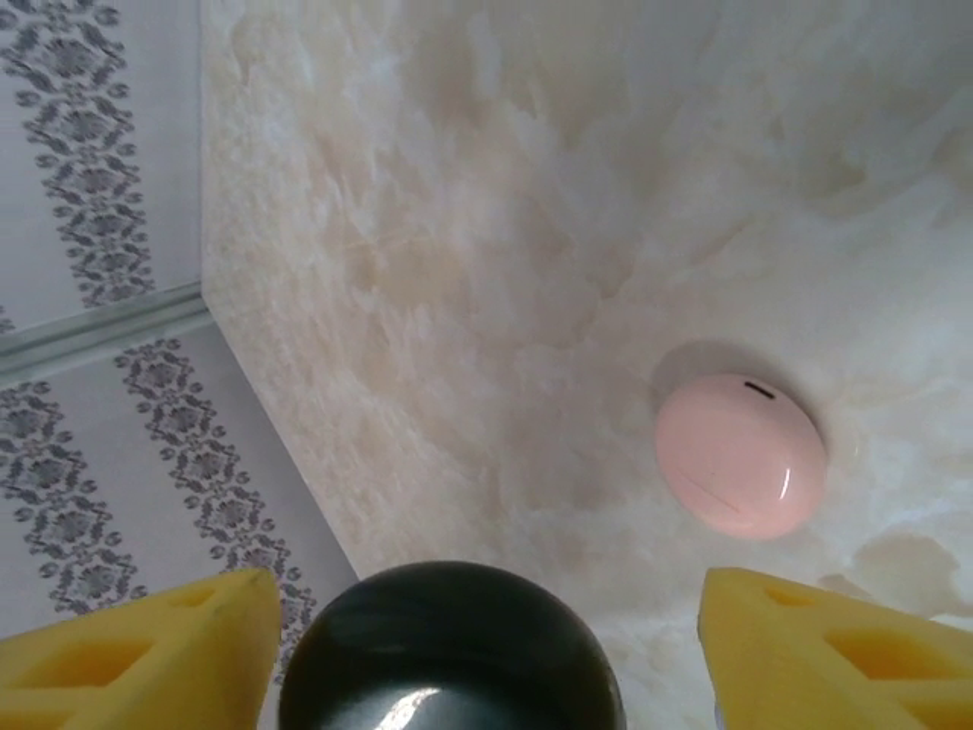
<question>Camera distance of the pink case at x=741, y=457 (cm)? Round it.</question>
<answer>16 cm.</answer>
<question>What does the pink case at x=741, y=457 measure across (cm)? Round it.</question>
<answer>5 cm.</answer>
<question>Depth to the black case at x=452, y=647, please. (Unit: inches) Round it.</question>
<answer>3 in.</answer>
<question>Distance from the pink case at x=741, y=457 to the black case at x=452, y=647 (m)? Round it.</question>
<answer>0.11 m.</answer>
